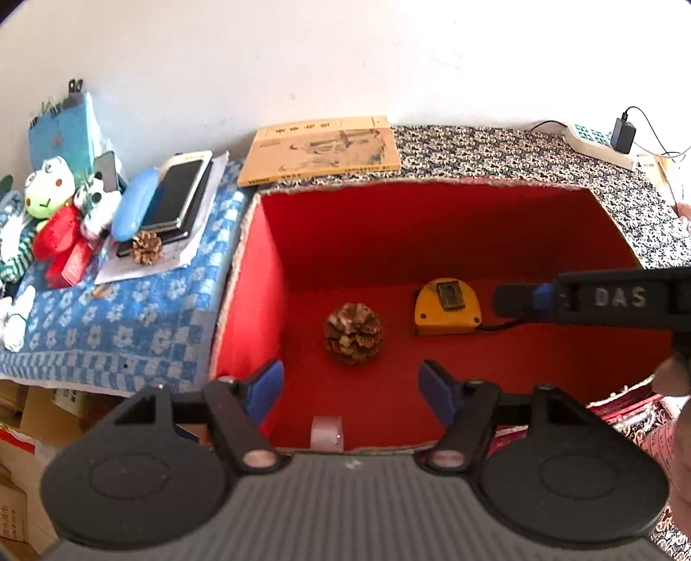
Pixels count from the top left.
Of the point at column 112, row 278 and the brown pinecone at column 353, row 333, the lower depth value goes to the brown pinecone at column 353, row 333.
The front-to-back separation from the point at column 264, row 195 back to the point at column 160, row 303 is 0.120 m.
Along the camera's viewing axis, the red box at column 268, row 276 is 0.250 m out.
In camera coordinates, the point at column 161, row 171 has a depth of 0.485 m.
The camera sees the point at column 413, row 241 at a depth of 0.273 m.
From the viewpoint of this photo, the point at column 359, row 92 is 0.499 m away.
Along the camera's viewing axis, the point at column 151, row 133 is 0.505 m out.
